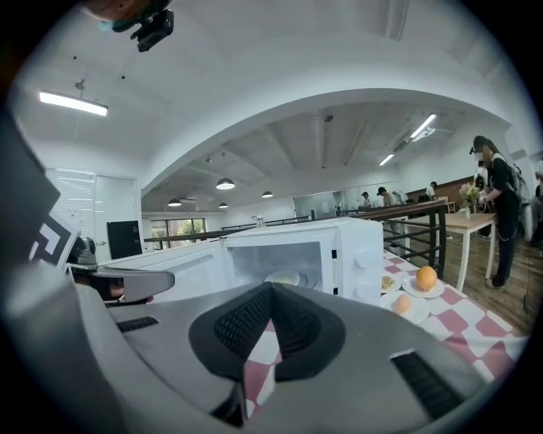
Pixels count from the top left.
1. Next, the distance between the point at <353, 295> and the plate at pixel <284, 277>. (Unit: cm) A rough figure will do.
They're about 25 centimeters apart.
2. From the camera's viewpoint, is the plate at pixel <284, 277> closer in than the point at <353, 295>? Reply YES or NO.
NO
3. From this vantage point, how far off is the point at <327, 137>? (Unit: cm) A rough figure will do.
The point at <327, 137> sits about 303 centimeters away.
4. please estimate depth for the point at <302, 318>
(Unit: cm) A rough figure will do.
The depth is 6 centimeters.
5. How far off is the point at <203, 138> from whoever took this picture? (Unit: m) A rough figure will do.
1.35 meters or so.
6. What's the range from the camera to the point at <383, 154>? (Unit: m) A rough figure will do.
Estimated at 3.53 meters.
